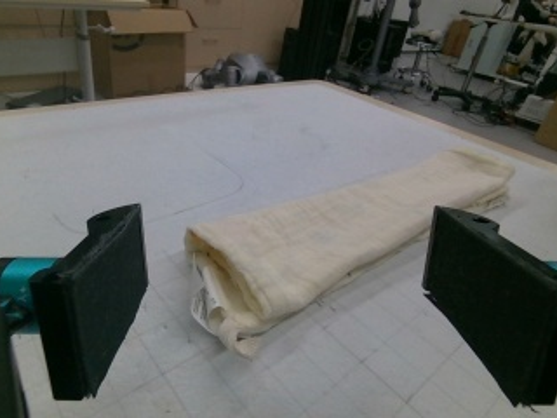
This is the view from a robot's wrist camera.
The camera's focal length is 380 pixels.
| pixel (208, 251) camera distance | 7.7 inches. |
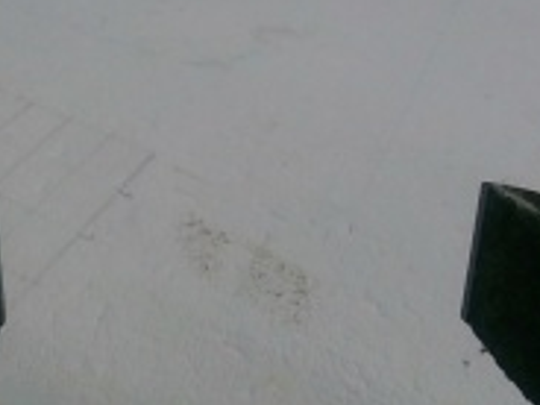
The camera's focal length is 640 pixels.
| pixel (1, 162) camera distance | 8.7 inches. |
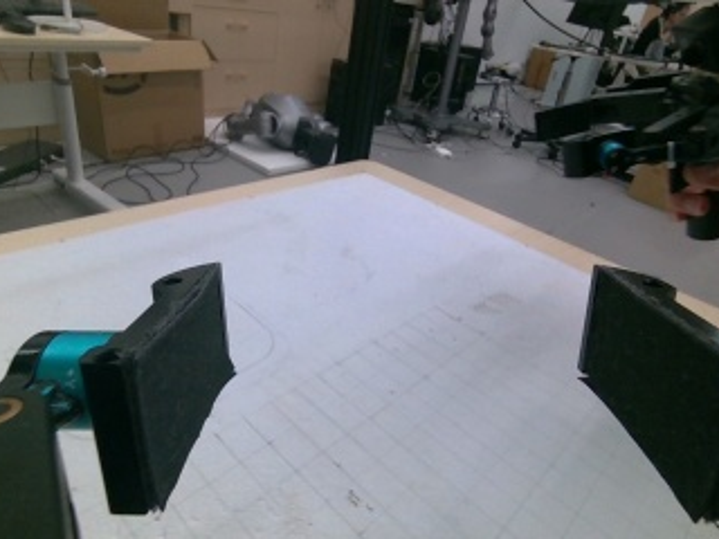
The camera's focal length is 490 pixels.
| pixel (30, 360) camera distance | 3.0 inches. |
